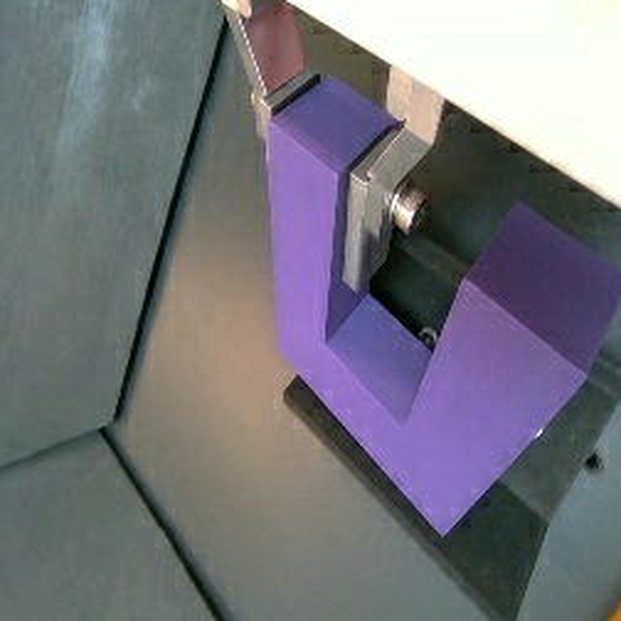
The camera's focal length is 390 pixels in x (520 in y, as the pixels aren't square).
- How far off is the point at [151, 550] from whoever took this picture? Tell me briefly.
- The point at [151, 550] sits about 28.4 cm away.
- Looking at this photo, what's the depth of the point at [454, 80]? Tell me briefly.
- The depth is 6.6 cm.
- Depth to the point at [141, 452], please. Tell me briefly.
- I'd estimate 31.0 cm.
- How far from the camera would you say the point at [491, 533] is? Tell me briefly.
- I'd say 16.3 cm.
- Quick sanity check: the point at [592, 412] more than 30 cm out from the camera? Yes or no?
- No.
